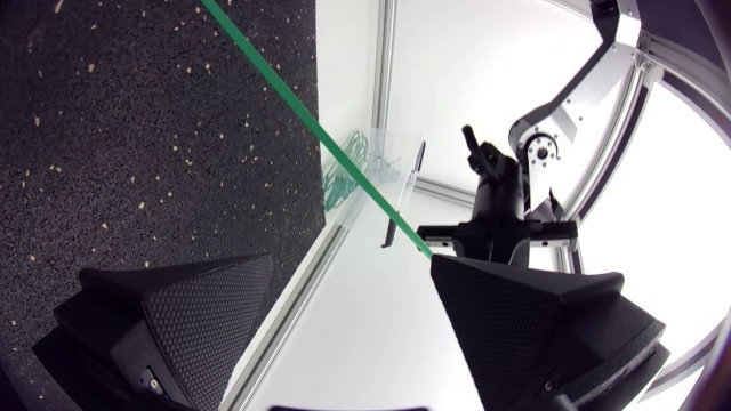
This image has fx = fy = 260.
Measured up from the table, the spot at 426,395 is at 37 centimetres.
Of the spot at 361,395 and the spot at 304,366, the spot at 304,366 is lower.
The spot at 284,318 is 0 centimetres above the table.
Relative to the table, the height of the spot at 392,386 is 29 centimetres.
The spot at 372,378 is 24 centimetres above the table.
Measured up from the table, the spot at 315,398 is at 14 centimetres.
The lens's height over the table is 21 centimetres.
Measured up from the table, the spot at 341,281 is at 7 centimetres.
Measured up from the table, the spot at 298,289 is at 0 centimetres.
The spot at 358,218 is 8 centimetres above the table.
